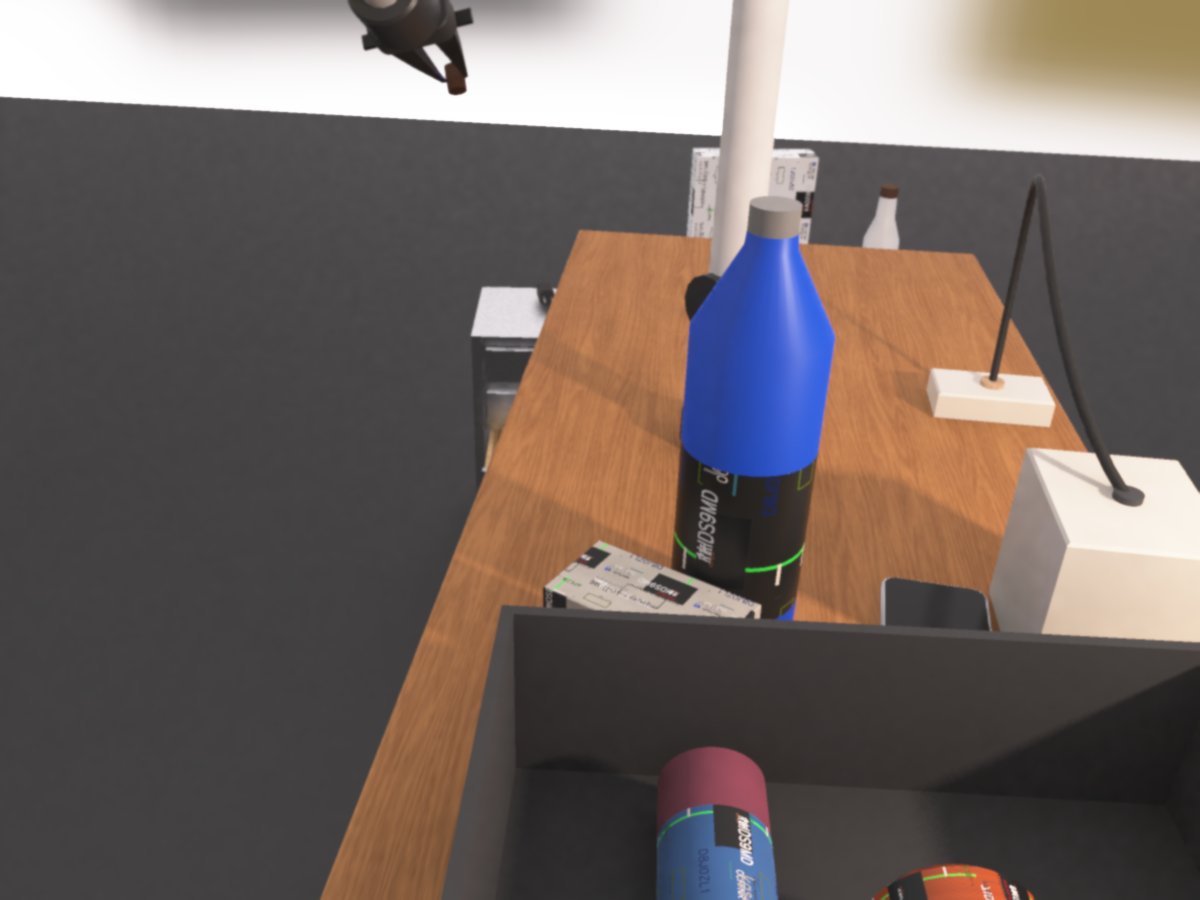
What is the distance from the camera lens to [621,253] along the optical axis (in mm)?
1454

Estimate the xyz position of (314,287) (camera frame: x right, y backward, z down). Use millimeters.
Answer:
(-817, -3083, -465)

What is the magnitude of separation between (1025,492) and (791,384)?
0.749 feet

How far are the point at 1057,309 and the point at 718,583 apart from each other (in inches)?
12.39

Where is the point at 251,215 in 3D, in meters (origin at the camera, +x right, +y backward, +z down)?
(-1.173, -3.628, -0.789)

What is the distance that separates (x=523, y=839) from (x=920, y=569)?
0.398m

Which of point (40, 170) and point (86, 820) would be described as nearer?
point (86, 820)

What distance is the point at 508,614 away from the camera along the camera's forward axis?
589 millimetres

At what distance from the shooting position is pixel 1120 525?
668 millimetres

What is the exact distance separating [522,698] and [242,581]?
1.393 metres

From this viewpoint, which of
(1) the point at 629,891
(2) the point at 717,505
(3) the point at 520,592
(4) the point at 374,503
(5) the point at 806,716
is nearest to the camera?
(1) the point at 629,891

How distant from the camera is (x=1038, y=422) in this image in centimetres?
105.0

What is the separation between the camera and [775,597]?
2.327 ft

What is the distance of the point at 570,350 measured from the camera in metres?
1.178

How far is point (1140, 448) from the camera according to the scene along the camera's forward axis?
2394 millimetres

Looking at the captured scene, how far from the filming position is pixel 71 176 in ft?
12.992

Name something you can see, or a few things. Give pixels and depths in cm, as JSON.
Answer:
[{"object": "cylinder", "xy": [454, 80], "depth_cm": 117.6}]

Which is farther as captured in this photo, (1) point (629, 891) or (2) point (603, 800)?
(2) point (603, 800)
